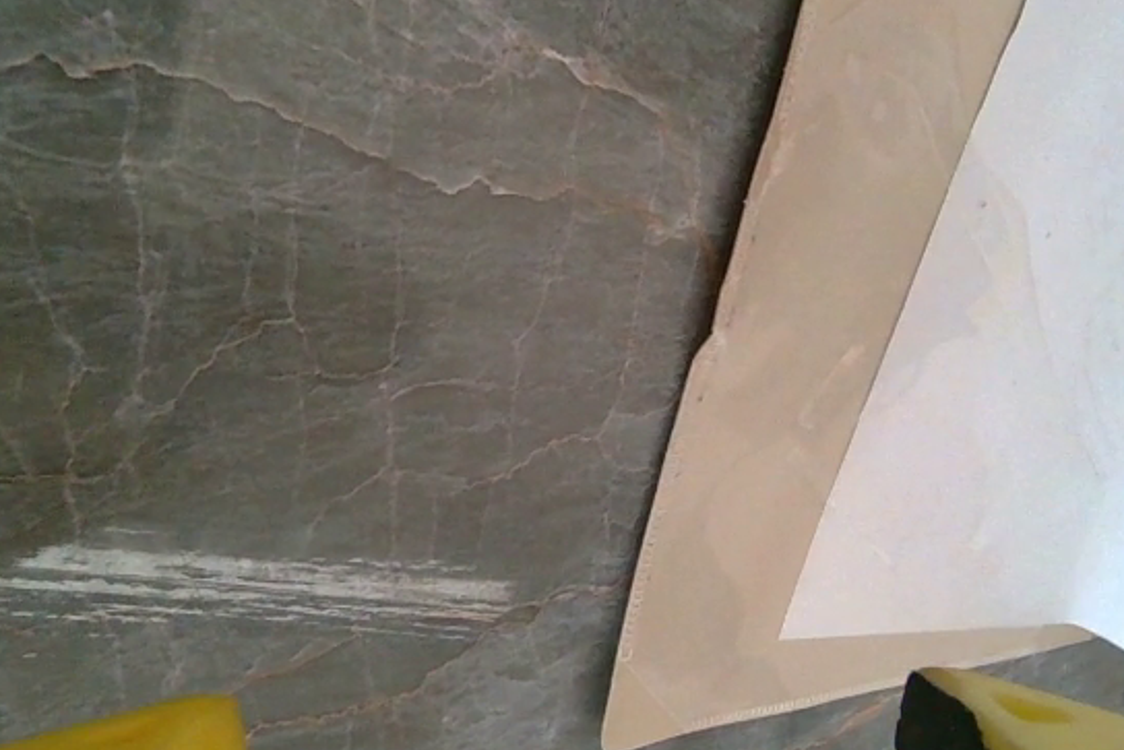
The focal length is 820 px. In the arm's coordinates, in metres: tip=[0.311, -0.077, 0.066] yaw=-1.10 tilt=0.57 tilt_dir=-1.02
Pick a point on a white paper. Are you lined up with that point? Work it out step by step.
White paper: at (1034, 480)
Where the gripper would land: (394, 510)
Error right in the picture ~ 0.194 m
Error up in the picture ~ -0.049 m (as if seen from straight overhead; perspective puts the point's pixel above the landing spot)
Picture right, in the arm's axes = (cos(yaw), sin(yaw)) = (cos(-1.10), sin(-1.10)) = (0.454, -0.891)
Picture up, in the arm's axes = (-sin(yaw), cos(yaw)) = (0.891, 0.454)
Move = error right * picture right + error up * picture up = 0.194 * (0.454, -0.891) + (-0.049) * (0.891, 0.454) = (0.044, -0.195) m
Target = tip + move = (0.311, -0.077) + (0.044, -0.195) = (0.355, -0.272) m
Distance to move = sqrt(0.044**2 + (-0.195)**2) = 0.200 m
Lined up (within 0.02 m)? 0.200 >= 0.02, so no
